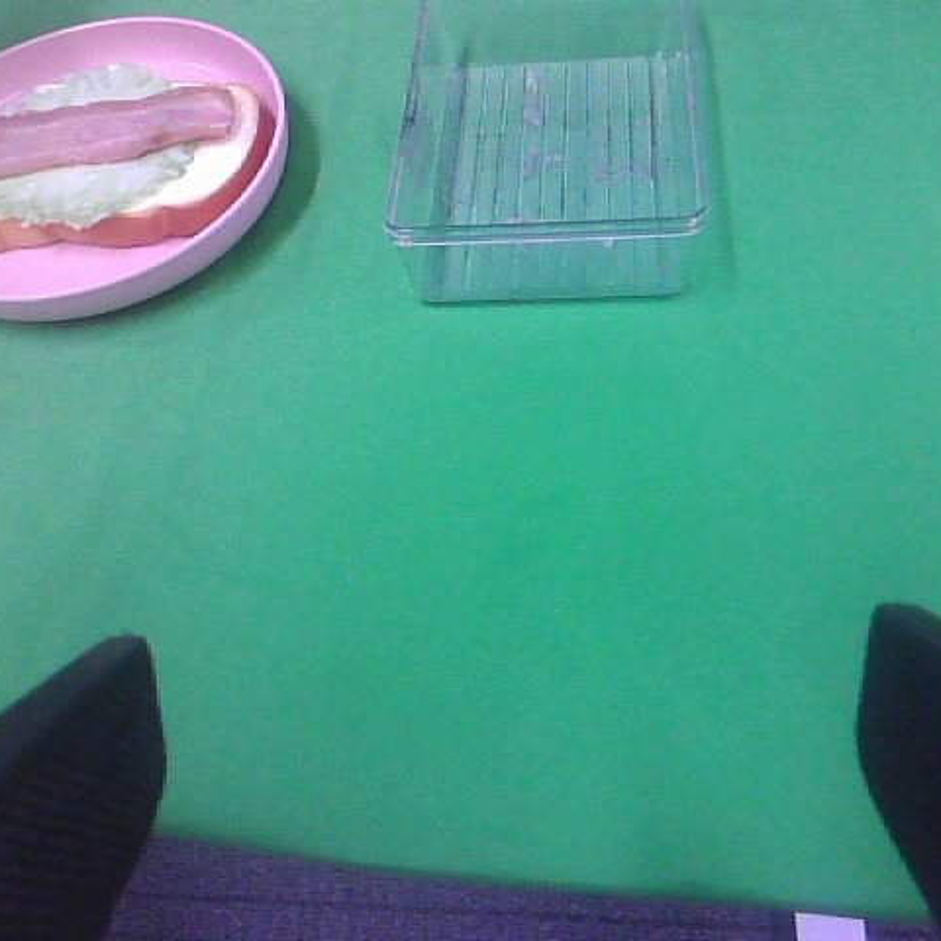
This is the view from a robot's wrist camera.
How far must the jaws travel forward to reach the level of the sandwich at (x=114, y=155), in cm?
39.5 centimeters

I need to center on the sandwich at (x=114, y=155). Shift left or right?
left

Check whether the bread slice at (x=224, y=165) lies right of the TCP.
no

